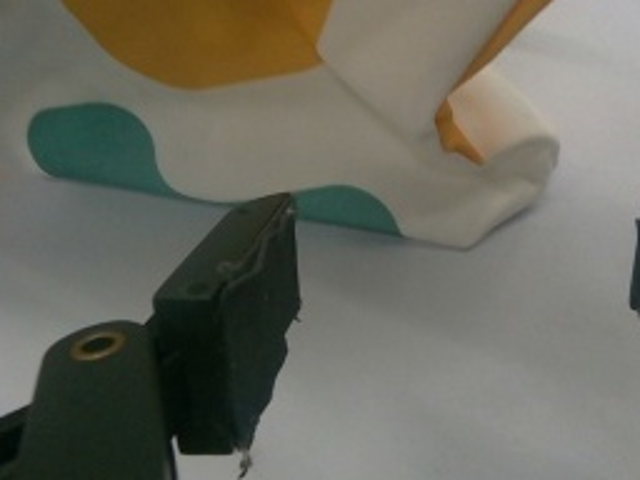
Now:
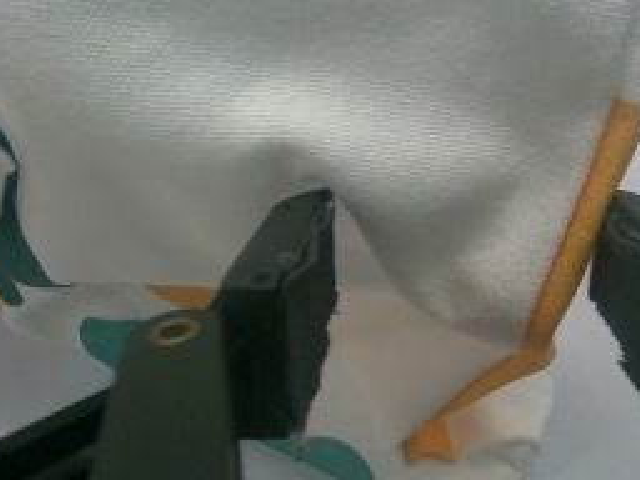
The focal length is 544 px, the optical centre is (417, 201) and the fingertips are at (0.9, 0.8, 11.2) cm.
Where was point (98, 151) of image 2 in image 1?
out of view
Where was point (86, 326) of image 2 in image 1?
[36, 125]
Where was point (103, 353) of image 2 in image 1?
[64, 163]
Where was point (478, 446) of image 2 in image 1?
[498, 147]
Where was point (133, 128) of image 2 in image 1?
out of view
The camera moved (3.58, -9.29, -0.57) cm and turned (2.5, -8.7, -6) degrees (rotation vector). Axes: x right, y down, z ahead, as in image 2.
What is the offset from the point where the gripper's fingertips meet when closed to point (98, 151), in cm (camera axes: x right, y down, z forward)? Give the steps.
Same point in image 1: out of view, so can't triangulate
Depth: about 11.4 cm
Right of the camera = (x - centre x) * depth / focal length = (98 - 417) * 11.4 / 544 = -6.7 cm
Down from the camera = (y - centre y) * depth / focal length = (151 - 201) * 11.4 / 544 = -1.0 cm
Offset = (right, down, depth) - fingertips = (-6.7, -1.0, 11.4) - (0.9, 0.8, 11.2) = (-7.6, -1.8, 0.2) cm
Would closing now pinch that exact spot? no
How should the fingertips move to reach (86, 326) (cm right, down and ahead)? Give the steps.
Same point in image 1: (36, 125)
Lens distortion: small
Without the rotation = (36, 125) rotated by (-2.5, 8.7, 6) degrees = (157, 123)
Shift in y = 123 - 326 = -203 px
Pixels from centre = 123 - 201 = -78 px
Depth = (focal length * move down - pixels from centre * move ahead) / shift = (544 * (-9.29) - (-78) * (-0.57)) / (-203) = (-5053.76 - 44.46) / (-203) = -5098.22 / (-203) = 25.1 cm
Right of the camera = (x - centre x) * depth / focal length = (86 - 417) * 25.1 / 544 = -15.3 cm
Down from the camera = (y - centre y) * depth / focal length = (326 - 201) * 25.1 / 544 = 5.8 cm
Offset = (right, down, depth) - fingertips = (-15.3, 5.8, 25.1) - (0.9, 0.8, 11.2) = (-16.2, 5.0, 13.9) cm
Would closing now pinch that exact spot? no
